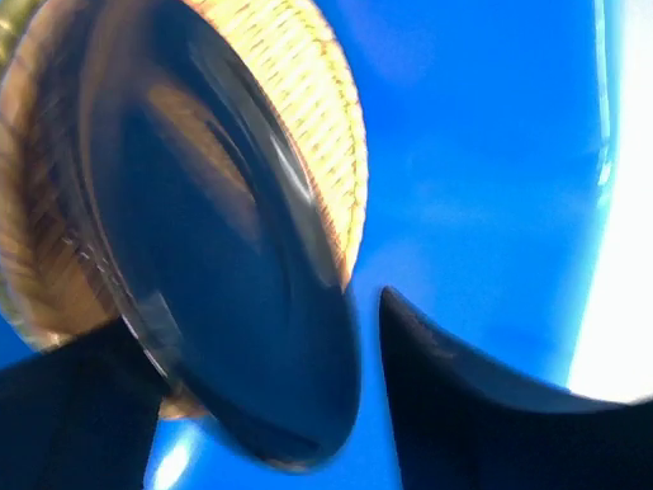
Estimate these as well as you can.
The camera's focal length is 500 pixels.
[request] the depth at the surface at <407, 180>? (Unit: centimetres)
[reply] 27.9cm
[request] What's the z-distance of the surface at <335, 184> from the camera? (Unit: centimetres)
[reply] 25.0cm
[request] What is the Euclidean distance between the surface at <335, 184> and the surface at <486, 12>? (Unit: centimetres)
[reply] 10.0cm
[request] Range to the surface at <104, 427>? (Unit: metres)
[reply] 0.087m
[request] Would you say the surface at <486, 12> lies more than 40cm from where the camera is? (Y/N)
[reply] N
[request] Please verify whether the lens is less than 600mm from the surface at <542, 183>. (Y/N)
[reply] Y
